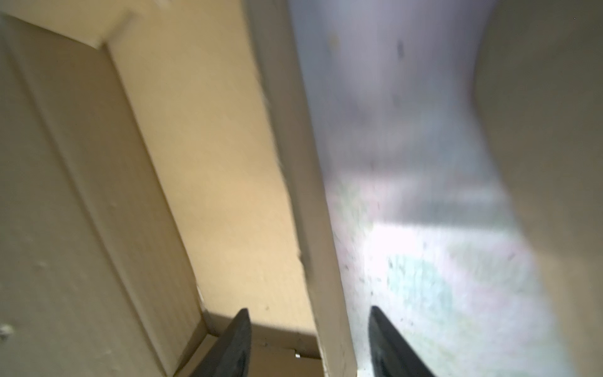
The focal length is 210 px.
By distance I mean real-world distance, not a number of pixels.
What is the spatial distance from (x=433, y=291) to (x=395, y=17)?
137mm

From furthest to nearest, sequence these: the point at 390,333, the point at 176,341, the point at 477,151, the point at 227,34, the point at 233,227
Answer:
the point at 176,341 > the point at 233,227 > the point at 227,34 > the point at 477,151 > the point at 390,333

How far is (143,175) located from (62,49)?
0.087 meters

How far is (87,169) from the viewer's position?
14.7 cm

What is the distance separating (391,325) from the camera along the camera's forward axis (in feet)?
0.266

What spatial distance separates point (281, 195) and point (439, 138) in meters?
0.096

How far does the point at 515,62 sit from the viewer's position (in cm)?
8.5

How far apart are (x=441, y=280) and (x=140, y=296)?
8.61 inches

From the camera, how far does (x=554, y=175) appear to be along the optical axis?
9.0 cm

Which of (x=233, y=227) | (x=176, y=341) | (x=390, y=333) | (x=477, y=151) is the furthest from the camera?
(x=176, y=341)

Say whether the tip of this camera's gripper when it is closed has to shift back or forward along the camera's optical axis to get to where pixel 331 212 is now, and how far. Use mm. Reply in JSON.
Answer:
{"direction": "forward", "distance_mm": 43}

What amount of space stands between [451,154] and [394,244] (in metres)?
0.055

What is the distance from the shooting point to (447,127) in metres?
0.100

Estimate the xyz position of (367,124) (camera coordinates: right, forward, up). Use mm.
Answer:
(33, 114, 37)

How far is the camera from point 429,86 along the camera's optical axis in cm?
9.9

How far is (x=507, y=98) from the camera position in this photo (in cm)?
8.8

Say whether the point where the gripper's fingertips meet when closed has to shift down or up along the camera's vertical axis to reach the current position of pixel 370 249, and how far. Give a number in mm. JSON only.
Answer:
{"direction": "up", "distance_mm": 20}

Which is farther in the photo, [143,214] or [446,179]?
[143,214]

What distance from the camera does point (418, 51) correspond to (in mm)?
96

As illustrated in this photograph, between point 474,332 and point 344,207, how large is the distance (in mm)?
101

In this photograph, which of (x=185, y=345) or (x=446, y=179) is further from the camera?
(x=185, y=345)

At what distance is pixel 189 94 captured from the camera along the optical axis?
150 millimetres

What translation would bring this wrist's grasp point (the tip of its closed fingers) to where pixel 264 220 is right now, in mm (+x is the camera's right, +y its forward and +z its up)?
(-31, 65, 34)

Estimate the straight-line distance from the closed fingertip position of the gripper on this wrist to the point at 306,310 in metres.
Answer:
0.085

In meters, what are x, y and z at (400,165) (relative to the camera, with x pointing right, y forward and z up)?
(0.050, 0.113, 0.016)

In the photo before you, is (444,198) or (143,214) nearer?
(444,198)

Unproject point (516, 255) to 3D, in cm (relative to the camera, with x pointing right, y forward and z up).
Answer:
(10.2, 10.4, -2.6)
